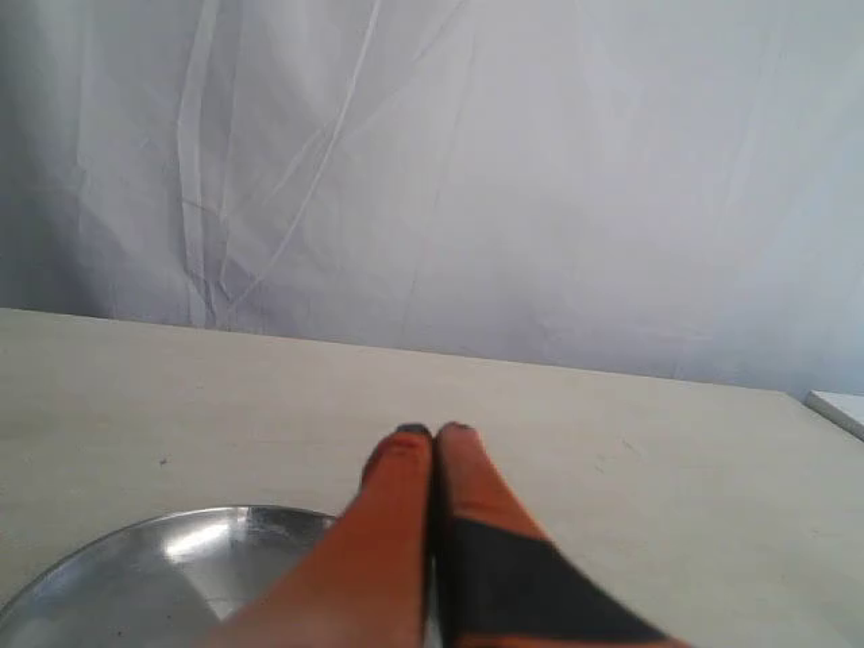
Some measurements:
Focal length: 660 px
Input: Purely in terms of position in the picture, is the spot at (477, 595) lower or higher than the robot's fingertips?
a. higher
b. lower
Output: b. lower
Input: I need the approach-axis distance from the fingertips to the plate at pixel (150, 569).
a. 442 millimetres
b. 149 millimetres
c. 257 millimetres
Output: b. 149 millimetres
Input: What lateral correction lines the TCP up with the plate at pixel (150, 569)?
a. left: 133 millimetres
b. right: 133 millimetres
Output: a. left: 133 millimetres
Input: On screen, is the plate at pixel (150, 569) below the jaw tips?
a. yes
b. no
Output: a. yes
